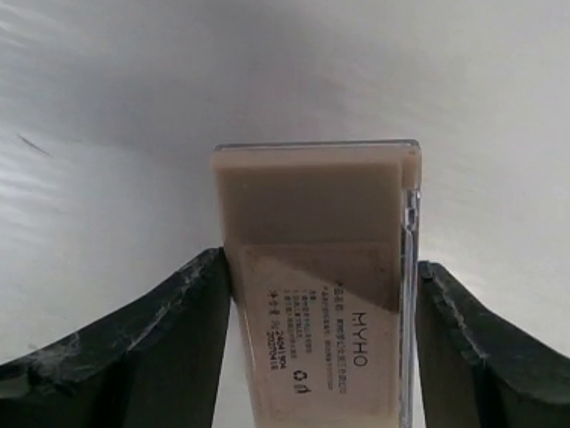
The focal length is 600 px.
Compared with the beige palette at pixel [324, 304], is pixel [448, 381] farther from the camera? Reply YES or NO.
NO
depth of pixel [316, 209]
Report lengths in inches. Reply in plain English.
The z-distance from the camera to pixel [316, 209] is 5.2 in.
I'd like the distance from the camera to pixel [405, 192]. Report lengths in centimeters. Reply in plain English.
Measured from the camera, pixel [405, 192] is 13.0 cm away.
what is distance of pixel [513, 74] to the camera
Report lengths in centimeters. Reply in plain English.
Pixel [513, 74] has a depth from the camera of 18.3 cm.
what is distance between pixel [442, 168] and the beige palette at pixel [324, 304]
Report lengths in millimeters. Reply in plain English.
In the real scene, pixel [442, 168] and the beige palette at pixel [324, 304] are separated by 74 mm, point to point.
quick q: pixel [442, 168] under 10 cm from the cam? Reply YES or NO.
NO
